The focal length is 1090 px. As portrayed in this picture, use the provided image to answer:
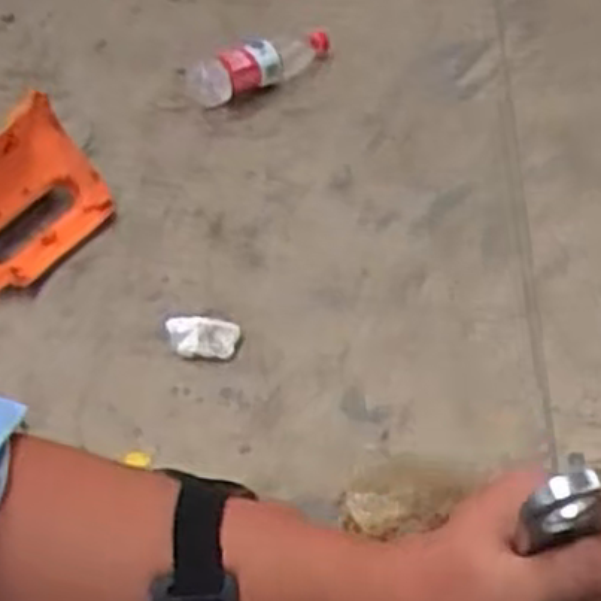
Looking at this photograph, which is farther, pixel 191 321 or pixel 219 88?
pixel 219 88

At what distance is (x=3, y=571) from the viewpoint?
474 mm

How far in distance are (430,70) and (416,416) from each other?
0.617 meters

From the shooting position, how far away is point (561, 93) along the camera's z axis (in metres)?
1.543

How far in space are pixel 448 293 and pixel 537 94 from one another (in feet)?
1.252

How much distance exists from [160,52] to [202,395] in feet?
1.923

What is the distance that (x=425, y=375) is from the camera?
4.071 ft

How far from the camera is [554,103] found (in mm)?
1521

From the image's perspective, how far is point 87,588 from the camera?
0.464m

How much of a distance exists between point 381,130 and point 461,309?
32.2 centimetres

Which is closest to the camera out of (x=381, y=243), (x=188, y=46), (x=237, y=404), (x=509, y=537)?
(x=509, y=537)

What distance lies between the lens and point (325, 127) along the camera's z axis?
152.6 centimetres

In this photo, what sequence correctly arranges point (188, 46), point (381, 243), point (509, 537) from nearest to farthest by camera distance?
1. point (509, 537)
2. point (381, 243)
3. point (188, 46)

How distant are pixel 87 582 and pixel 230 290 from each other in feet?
2.969

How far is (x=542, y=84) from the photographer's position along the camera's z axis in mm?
1552

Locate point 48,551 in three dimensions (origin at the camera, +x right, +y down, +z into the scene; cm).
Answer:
(-10.7, 10.7, 46.4)

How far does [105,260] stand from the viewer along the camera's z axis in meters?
1.391

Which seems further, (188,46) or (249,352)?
(188,46)

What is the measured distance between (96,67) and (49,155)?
25.8 centimetres

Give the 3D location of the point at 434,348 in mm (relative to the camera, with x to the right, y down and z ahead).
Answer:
(157, 56, 1272)

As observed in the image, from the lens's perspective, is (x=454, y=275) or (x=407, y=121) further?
(x=407, y=121)

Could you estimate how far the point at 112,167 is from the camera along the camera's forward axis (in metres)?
1.550

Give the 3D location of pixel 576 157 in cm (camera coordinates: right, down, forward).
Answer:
(36.7, -19.0, 145.1)
